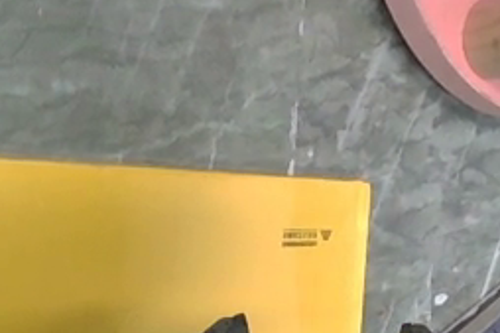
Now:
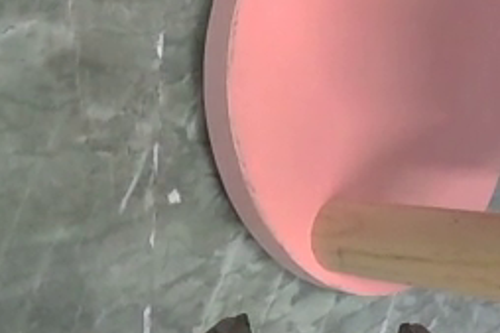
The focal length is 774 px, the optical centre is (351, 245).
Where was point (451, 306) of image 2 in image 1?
out of view
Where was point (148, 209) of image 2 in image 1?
out of view
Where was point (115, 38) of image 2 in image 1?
out of view
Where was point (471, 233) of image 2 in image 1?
out of view
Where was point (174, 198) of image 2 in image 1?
out of view
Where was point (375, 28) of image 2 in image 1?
out of view
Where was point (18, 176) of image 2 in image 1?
out of view
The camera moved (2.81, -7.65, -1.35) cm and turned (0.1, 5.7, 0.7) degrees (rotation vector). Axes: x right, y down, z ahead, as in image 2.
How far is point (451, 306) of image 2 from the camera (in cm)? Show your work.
In image 1: out of view, so can't triangulate
Depth by eye ≈ 43.0 cm
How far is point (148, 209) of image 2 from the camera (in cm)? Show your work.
In image 1: out of view, so can't triangulate
Depth by eye ≈ 29.0 cm
